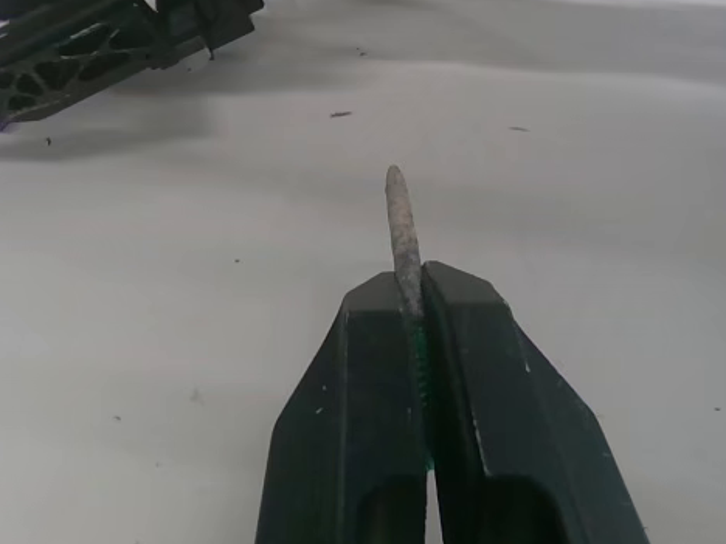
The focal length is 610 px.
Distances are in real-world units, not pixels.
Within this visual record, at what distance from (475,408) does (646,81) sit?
211 mm

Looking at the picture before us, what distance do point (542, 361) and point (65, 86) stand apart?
170 mm

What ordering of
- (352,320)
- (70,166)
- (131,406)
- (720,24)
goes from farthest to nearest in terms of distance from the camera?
(720,24) > (70,166) > (131,406) > (352,320)

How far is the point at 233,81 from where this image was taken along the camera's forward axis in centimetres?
22.7

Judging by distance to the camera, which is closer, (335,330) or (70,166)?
(335,330)

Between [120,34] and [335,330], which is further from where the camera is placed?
[120,34]

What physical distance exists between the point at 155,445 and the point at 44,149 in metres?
0.115

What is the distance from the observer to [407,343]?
74 millimetres

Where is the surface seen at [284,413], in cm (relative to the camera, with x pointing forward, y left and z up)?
(7.0, 0.9, -1.6)

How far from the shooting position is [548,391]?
0.068 meters

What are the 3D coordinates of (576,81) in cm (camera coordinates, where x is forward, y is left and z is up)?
(23.0, -8.1, 7.3)

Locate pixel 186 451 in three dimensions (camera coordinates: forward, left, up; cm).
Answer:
(13.3, 3.8, -3.8)

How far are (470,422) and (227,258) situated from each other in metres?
0.117

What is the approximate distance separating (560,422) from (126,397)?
107 mm

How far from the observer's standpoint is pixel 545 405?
2.61 inches

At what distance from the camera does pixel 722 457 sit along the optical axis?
0.437 ft

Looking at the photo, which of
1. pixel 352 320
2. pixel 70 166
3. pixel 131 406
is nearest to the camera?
pixel 352 320

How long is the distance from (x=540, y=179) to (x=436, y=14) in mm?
111

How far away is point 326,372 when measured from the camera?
7.3 centimetres

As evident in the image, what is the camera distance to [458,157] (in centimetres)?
20.1

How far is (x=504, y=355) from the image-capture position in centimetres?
7.1

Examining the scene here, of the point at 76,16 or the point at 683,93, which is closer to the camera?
the point at 76,16

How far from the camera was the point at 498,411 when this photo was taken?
0.213 ft
